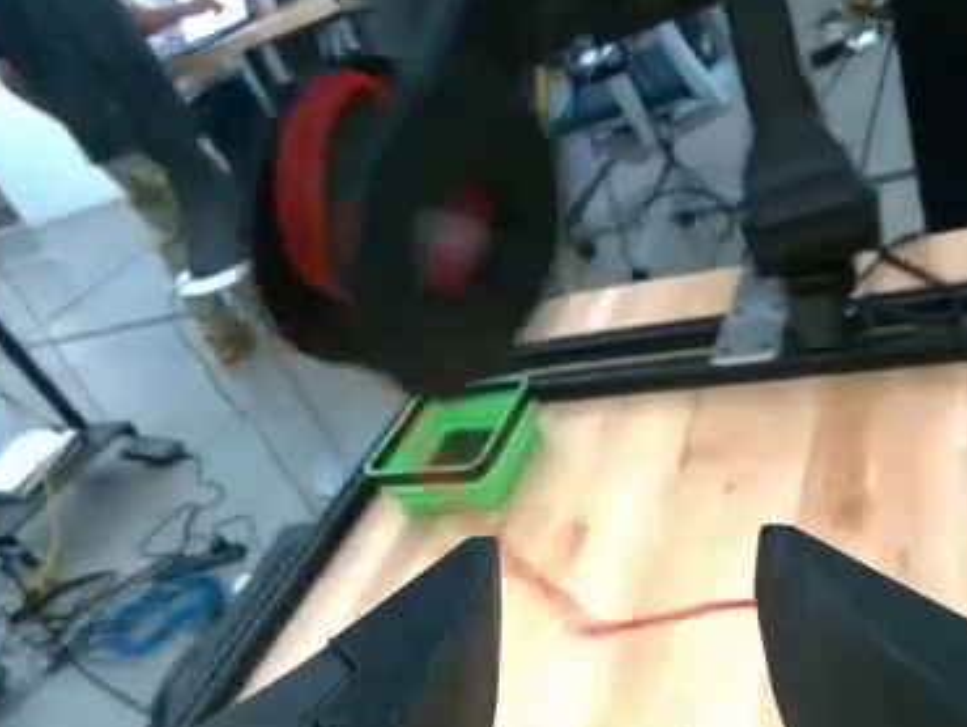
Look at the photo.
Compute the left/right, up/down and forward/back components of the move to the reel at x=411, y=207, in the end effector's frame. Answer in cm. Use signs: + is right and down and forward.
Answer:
(-4.5, -3.6, 11.3)
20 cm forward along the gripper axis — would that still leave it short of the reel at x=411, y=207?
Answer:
No
